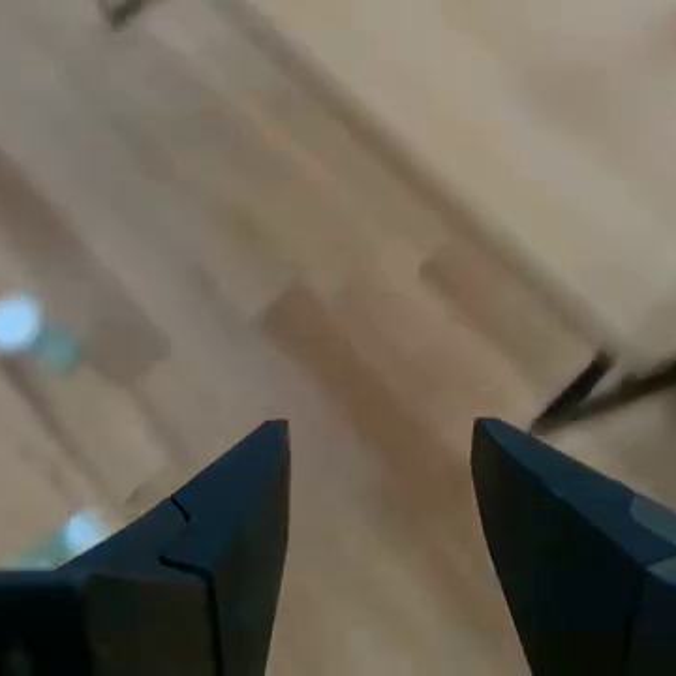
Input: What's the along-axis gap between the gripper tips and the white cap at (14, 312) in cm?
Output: 25.8 centimetres
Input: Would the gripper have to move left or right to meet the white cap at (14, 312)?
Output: left
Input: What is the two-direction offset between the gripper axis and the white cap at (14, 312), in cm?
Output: left 20.7 centimetres and down 5.9 centimetres
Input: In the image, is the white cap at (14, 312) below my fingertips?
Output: no
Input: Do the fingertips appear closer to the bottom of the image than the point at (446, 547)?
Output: no
